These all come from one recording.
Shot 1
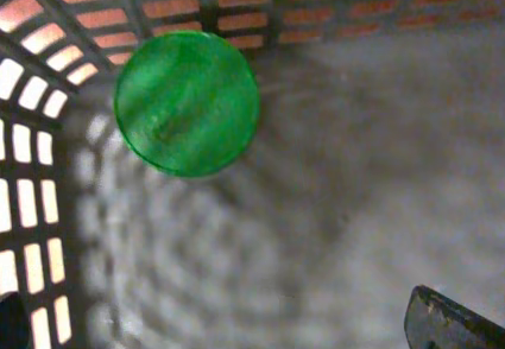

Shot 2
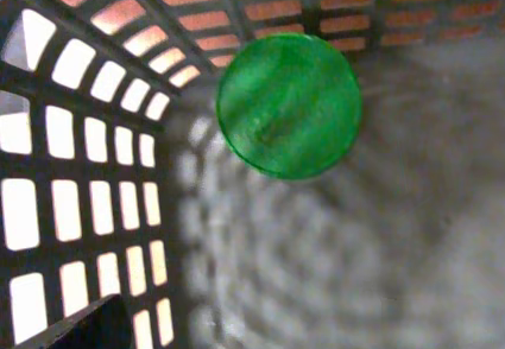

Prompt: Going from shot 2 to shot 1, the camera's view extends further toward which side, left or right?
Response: right

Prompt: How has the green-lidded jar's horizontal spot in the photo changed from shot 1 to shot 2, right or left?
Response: right

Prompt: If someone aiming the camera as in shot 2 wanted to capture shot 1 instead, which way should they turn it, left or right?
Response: right

